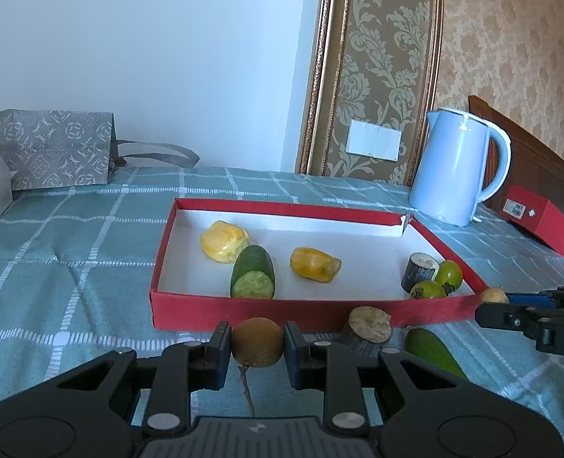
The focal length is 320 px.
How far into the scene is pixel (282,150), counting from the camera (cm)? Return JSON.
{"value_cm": 82.5}
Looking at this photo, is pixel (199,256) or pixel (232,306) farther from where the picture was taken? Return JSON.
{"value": "pixel (199,256)"}
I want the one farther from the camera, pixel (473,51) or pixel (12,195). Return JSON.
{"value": "pixel (473,51)"}
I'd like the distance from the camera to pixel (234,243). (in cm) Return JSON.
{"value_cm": 29.0}
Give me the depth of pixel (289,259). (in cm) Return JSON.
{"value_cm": 32.4}
